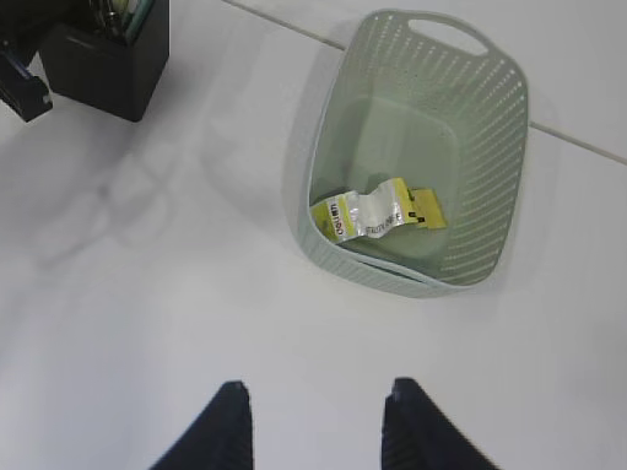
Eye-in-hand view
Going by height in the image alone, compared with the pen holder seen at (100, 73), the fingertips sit lower.
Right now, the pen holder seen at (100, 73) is 15.4 inches from the gripper tips.
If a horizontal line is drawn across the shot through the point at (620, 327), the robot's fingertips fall below it.
